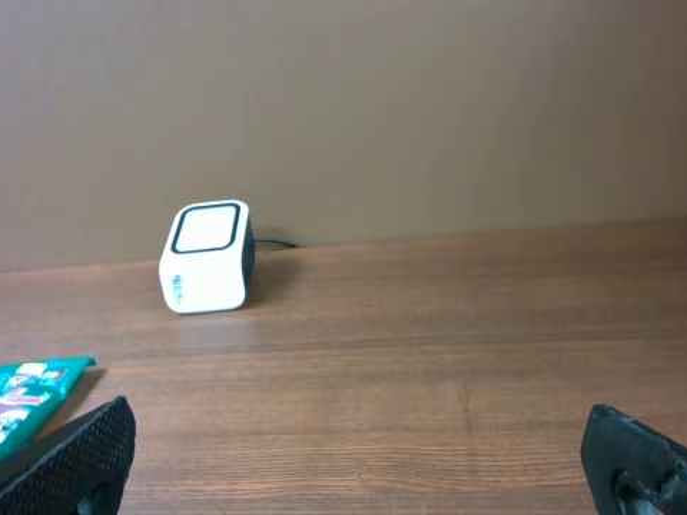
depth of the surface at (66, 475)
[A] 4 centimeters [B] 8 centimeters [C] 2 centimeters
[B] 8 centimeters
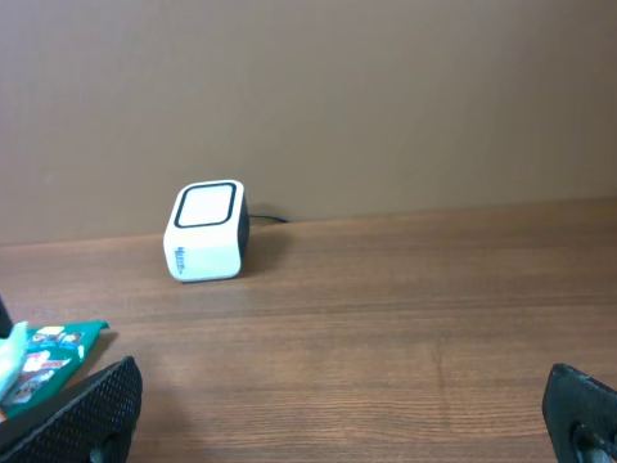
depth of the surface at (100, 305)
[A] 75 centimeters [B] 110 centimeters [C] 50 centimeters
[C] 50 centimeters
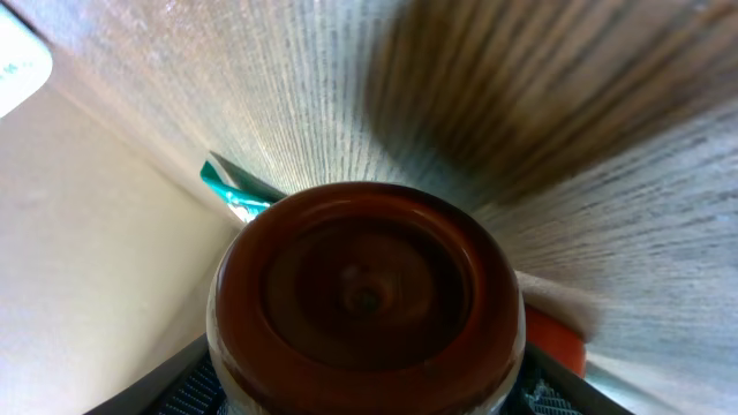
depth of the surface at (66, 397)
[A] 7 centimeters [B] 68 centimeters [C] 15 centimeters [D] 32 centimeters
[B] 68 centimeters
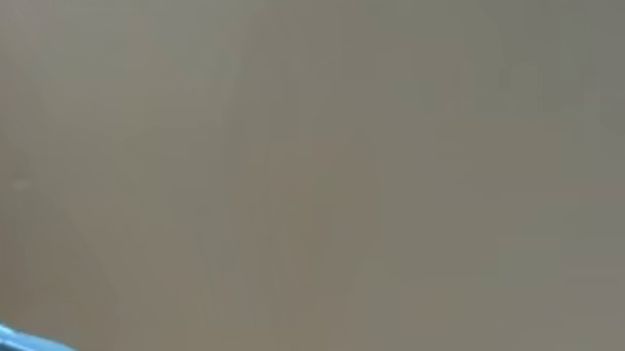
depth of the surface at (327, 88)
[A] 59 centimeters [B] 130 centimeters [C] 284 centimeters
[A] 59 centimeters
